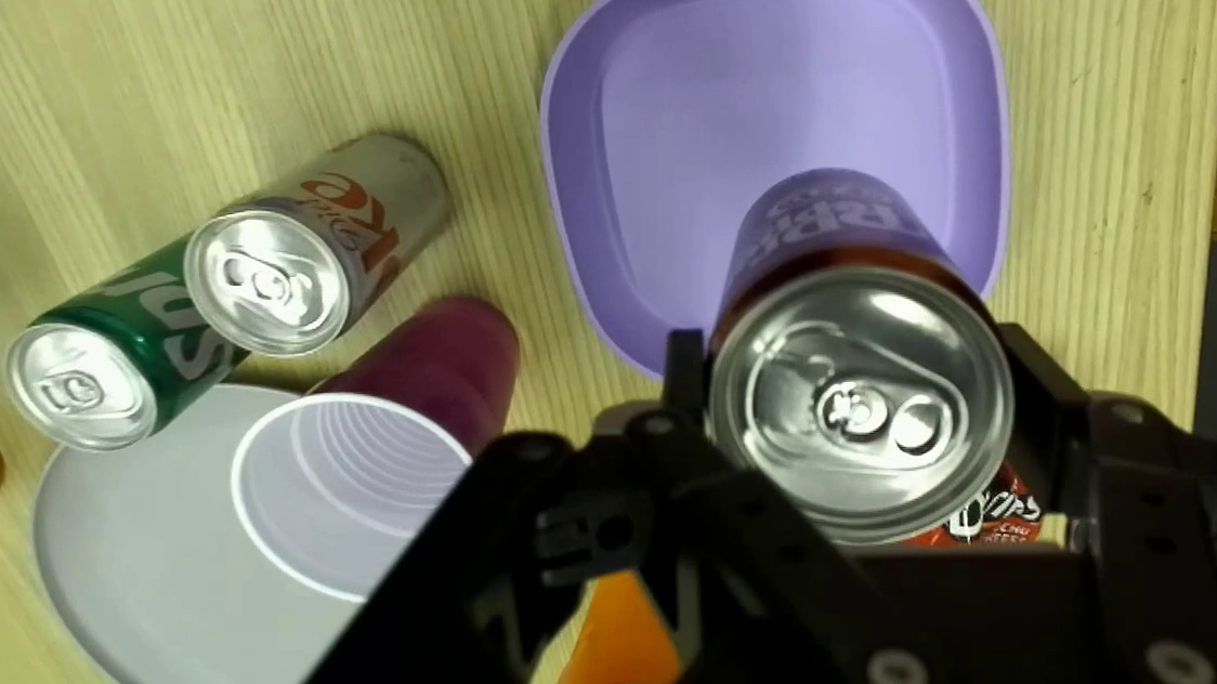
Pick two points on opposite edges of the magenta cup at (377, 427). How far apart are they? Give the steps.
True span ≈ 13.6 cm
Edges: (271, 560), (479, 301)
Span in pixels = sqrt((479 - 271)^2 + (560 - 301)^2) = 332 px
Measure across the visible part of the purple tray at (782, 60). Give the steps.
True span ≈ 18.4 cm
Edges: (552, 199), (1003, 85)
Span in pixels = sqrt((1003 - 552)^2 + (199 - 85)^2) = 465 px
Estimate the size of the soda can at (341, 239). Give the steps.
True span ≈ 10.9 cm
Edges: (205, 314), (444, 184)
Span in pixels = sqrt((444 - 205)^2 + (314 - 184)^2) = 272 px
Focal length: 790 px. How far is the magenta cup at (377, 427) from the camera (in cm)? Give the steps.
Distance = focal length * true span / span in pixels = 790 * 13.6 / 332 = 32.4 cm
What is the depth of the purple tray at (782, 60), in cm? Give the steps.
Distance = focal length * true span / span in pixels = 790 * 18.4 / 465 = 31.3 cm
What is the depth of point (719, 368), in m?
0.139
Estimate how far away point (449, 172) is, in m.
0.358
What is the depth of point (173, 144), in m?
0.356
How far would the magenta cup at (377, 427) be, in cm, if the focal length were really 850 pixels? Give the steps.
Distance = focal length * true span / span in pixels = 850 * 13.6 / 332 = 34.8 cm
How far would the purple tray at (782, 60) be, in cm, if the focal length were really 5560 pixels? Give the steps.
Distance = focal length * true span / span in pixels = 5560 * 18.4 / 465 = 220.0 cm
